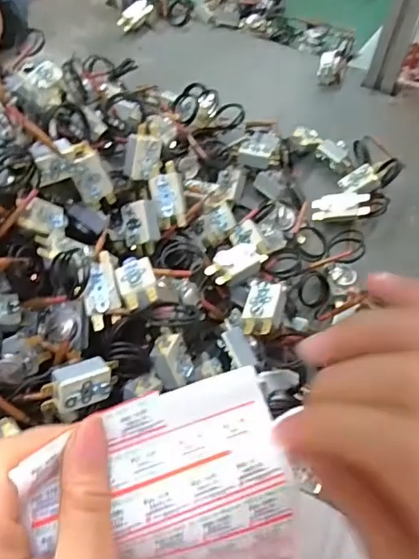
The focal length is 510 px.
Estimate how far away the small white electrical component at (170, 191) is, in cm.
48.2
